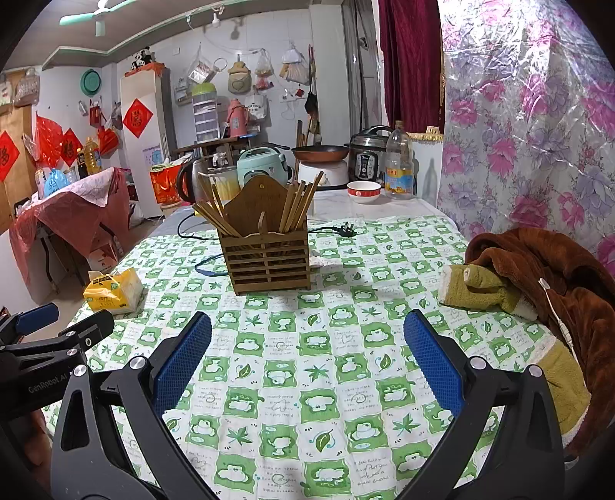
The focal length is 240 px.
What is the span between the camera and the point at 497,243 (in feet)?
1.255

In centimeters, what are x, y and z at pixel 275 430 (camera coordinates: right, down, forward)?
(-3.7, 20.5, 20.3)

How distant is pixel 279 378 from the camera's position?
267 mm

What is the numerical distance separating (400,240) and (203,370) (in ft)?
1.628

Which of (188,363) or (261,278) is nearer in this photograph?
(188,363)

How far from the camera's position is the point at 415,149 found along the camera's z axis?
943mm

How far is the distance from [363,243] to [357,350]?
293 millimetres

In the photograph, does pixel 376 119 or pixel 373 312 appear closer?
pixel 373 312

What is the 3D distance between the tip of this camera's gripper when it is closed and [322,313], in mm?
246

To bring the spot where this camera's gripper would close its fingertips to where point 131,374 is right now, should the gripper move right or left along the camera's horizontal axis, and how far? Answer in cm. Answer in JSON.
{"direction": "left", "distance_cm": 6.1}

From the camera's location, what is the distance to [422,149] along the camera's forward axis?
886mm

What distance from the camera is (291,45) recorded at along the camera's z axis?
69.50 inches

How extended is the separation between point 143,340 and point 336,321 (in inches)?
12.95

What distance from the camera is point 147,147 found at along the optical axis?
189.9cm

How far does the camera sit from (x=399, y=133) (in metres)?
0.741

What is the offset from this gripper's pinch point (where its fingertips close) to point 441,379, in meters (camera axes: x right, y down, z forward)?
(0.048, 0.012, -0.062)

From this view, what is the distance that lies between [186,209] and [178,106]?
1996 mm

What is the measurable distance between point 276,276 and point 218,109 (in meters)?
2.223

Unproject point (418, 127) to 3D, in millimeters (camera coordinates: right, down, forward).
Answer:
(468, -504, 833)

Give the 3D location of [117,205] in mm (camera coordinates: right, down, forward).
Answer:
(-1570, -340, 1462)

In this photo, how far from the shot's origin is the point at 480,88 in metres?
0.396

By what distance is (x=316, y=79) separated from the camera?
1.871 meters

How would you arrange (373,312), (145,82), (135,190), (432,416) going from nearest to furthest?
(432,416), (373,312), (145,82), (135,190)

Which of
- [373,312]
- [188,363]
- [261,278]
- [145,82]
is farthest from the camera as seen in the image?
[145,82]

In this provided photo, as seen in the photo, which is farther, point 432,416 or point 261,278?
point 261,278

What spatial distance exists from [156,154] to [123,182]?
61.2 centimetres

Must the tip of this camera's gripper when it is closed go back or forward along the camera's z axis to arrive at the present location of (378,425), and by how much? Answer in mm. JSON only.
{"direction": "forward", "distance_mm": 68}
